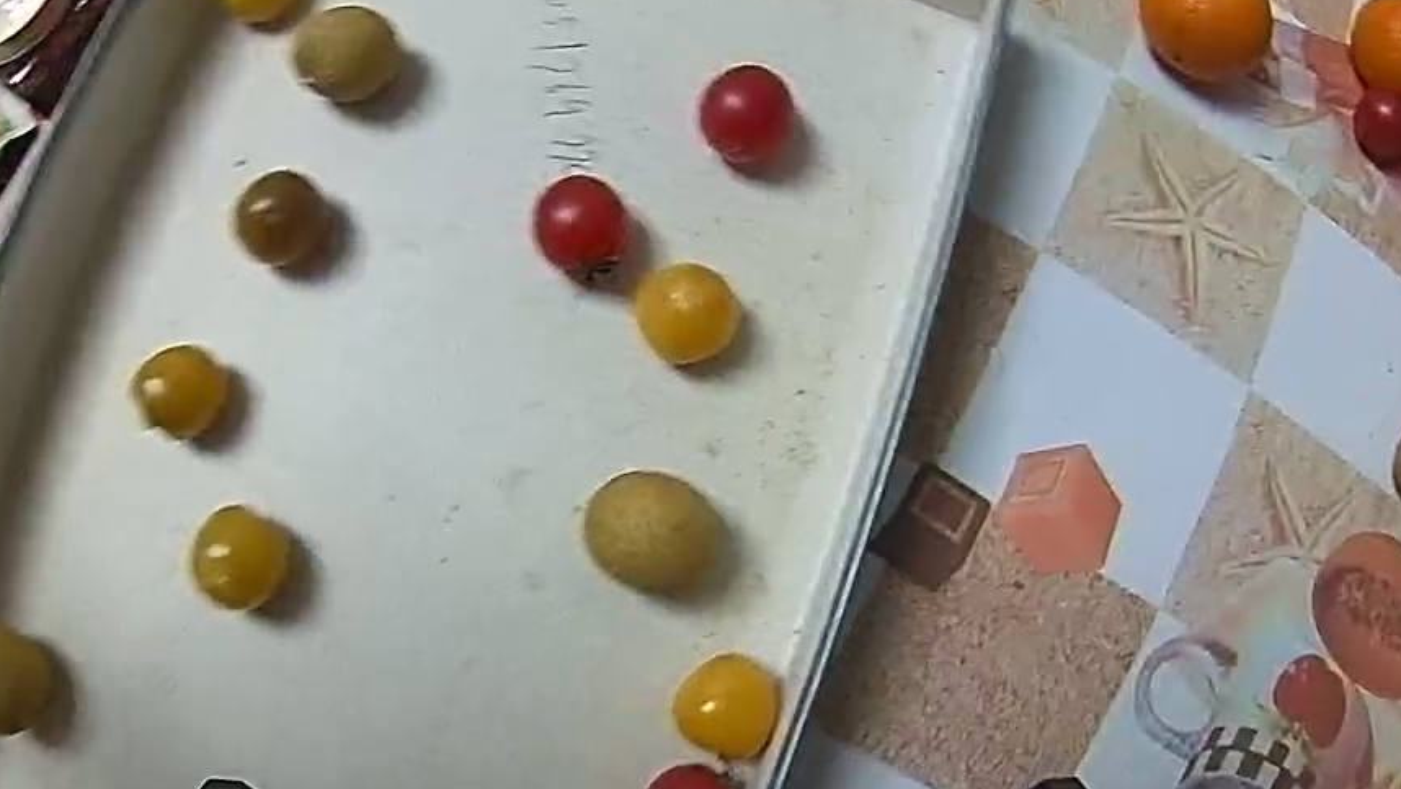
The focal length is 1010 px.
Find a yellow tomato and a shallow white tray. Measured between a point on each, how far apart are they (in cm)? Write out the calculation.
Yellow tomato: pixel (730, 701), depth ≈ 20.2 cm
Shallow white tray: pixel (449, 722), depth ≈ 21.9 cm
Difference in the image plane ≈ 6.2 cm
Depth difference = 21.9 - 20.2 = 1.7 cm
Total distance = √(difference in the image plane² + depth difference²) = √(6.2² + 1.7²) = 6.4 cm
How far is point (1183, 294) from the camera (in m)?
0.23
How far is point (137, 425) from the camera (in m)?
0.23
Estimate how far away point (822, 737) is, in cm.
22.1
